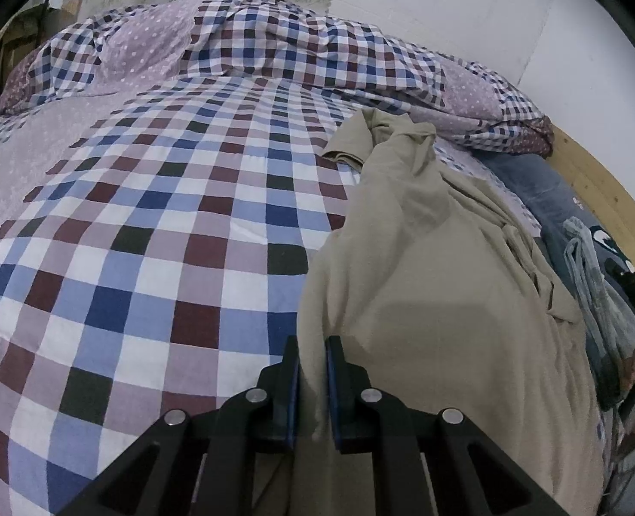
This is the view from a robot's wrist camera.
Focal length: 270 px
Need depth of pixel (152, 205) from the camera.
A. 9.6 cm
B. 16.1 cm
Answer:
B. 16.1 cm
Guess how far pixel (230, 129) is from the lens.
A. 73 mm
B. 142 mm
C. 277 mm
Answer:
C. 277 mm
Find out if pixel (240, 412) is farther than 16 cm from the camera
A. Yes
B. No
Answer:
B. No
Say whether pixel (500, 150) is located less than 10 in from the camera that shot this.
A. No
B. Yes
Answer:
A. No
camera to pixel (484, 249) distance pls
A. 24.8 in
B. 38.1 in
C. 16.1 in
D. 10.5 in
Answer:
D. 10.5 in
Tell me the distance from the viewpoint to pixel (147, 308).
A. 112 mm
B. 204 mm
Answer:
A. 112 mm
